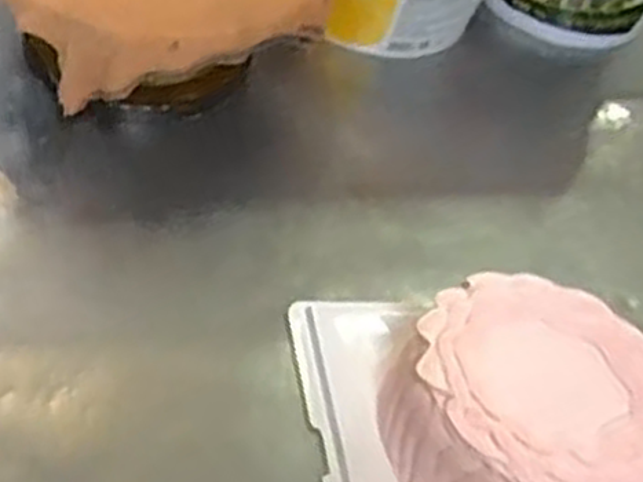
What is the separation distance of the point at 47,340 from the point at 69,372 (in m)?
0.029

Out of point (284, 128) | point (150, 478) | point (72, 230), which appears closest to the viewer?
point (150, 478)

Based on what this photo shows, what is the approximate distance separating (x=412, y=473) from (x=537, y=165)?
1.915ft

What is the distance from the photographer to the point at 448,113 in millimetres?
1154

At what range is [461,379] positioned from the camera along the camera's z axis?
0.621 meters

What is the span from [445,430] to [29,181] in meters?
0.361

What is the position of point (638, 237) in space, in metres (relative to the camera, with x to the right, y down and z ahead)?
(0.249, -0.006, 0.913)

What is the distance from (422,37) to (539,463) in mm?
448

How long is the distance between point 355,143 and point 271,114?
0.081 m

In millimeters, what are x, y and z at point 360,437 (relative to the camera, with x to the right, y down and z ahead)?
(20, 126, 673)

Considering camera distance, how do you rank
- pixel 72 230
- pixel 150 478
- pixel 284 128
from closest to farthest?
pixel 150 478 → pixel 72 230 → pixel 284 128

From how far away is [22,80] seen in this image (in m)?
0.809

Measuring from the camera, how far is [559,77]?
1057mm

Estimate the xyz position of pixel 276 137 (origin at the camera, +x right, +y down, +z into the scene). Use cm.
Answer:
(-4.6, -9.8, 93.9)

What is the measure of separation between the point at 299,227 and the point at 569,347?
236 millimetres

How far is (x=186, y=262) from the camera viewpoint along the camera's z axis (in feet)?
2.451

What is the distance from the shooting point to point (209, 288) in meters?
0.737

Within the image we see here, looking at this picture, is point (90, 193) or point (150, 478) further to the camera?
point (90, 193)

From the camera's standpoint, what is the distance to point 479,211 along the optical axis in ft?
2.700

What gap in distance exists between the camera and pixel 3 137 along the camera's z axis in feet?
2.532

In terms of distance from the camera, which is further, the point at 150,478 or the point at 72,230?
the point at 72,230

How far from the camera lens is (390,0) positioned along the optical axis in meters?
0.896
